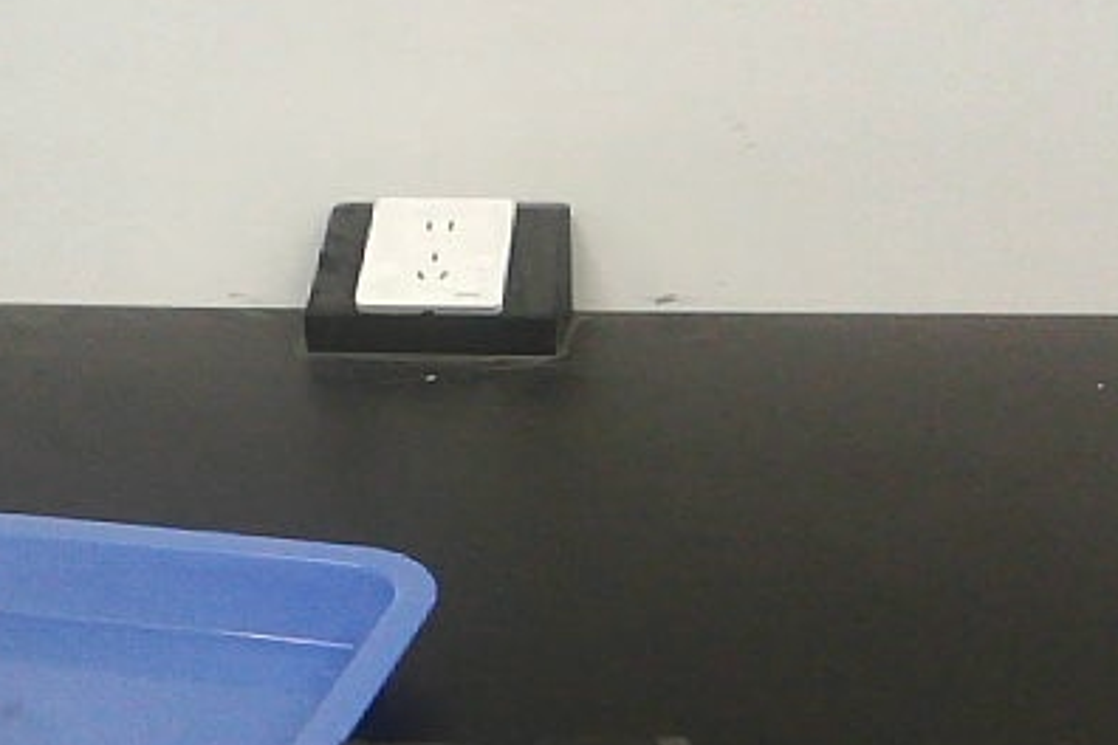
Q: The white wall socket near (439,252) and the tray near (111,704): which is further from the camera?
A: Farther: the white wall socket
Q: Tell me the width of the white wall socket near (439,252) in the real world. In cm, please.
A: I'd estimate 8.5 cm.
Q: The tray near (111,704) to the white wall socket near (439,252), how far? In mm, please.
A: About 419 mm apart.
